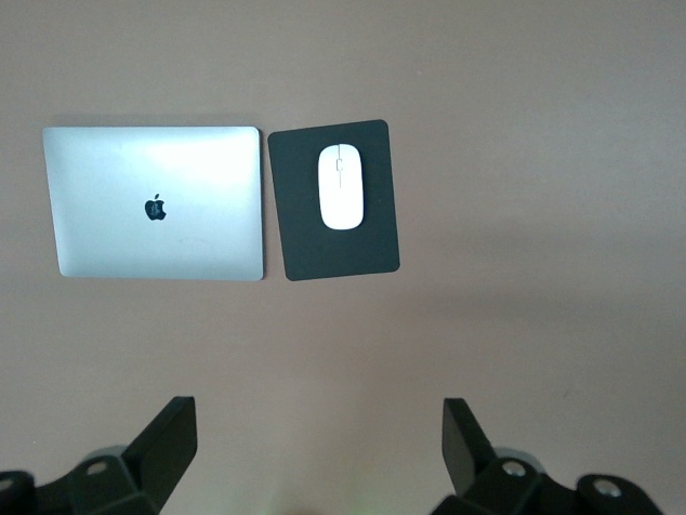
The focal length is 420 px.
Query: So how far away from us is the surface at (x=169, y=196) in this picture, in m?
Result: Depth: 0.586 meters.
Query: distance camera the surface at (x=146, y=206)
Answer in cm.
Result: 59.0 centimeters or so.
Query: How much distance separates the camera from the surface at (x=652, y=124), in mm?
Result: 544 millimeters.
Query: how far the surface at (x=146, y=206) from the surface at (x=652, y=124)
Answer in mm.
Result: It's about 692 millimeters.
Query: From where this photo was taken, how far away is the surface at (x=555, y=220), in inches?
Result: Depth: 22.5 inches.
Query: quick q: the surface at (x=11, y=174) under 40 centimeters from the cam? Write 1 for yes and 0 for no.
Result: 0
